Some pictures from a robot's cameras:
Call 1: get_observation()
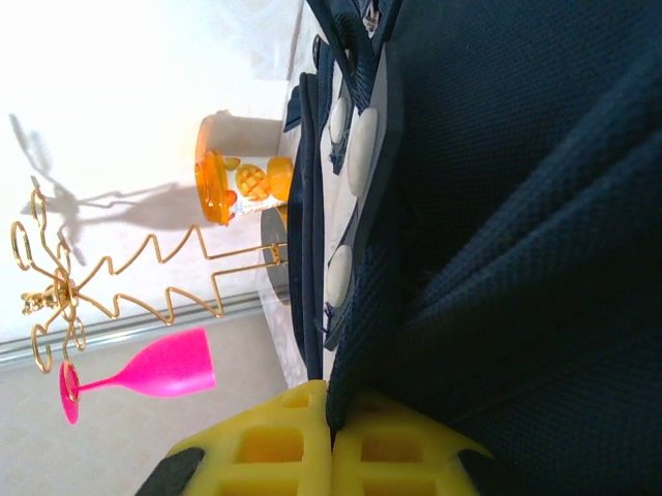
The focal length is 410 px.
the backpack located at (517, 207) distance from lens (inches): 2.4
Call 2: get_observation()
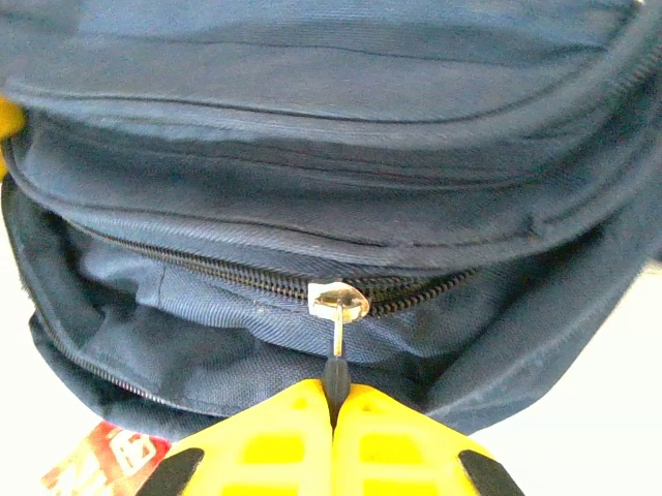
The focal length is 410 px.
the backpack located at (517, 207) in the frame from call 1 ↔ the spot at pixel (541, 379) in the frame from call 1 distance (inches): 1.2
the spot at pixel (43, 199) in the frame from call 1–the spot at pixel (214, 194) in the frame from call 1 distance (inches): 8.0
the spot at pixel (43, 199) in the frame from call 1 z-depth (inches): 19.2
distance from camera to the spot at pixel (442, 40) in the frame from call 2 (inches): 4.1
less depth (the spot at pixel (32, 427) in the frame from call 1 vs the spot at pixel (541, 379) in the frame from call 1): spot at pixel (541, 379) in the frame from call 1
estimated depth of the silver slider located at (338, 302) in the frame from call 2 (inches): 4.2
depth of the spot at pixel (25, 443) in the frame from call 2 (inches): 9.5
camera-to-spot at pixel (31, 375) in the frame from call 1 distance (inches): 28.6
